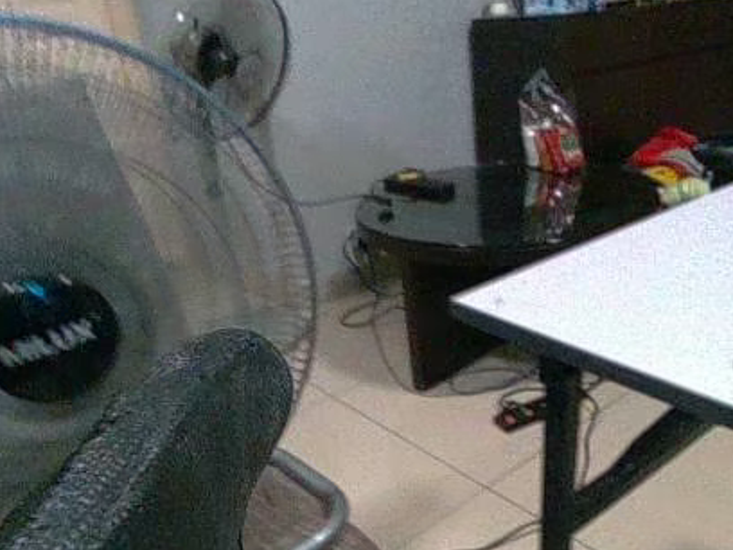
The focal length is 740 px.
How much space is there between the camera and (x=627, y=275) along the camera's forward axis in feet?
1.916

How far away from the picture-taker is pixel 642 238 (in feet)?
2.166

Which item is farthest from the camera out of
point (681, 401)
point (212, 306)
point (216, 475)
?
point (212, 306)

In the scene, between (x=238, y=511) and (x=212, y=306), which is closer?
(x=238, y=511)

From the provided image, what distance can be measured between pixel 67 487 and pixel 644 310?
506 millimetres

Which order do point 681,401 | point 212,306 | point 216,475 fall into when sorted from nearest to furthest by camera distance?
point 216,475
point 681,401
point 212,306

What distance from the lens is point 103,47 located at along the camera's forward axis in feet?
1.742

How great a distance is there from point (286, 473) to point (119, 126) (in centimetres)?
43.8

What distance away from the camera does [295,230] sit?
582 millimetres

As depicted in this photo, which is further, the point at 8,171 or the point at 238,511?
the point at 8,171

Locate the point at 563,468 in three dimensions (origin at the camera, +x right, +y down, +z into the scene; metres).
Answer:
(0.163, 0.161, 0.590)

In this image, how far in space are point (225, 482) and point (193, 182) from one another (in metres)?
0.491

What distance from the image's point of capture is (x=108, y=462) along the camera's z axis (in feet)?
0.225

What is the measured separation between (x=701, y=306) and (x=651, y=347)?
0.260ft

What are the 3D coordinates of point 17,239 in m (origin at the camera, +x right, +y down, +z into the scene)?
(-0.226, -0.022, 0.505)

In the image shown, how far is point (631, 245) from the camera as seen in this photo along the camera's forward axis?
0.644 meters

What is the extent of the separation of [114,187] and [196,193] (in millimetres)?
55

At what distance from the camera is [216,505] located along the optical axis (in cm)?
7.7

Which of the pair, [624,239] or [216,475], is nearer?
[216,475]

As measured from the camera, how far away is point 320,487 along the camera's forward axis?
0.775 metres

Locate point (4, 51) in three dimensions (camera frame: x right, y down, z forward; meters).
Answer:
(-0.235, -0.146, 0.514)

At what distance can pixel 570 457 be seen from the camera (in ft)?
1.922
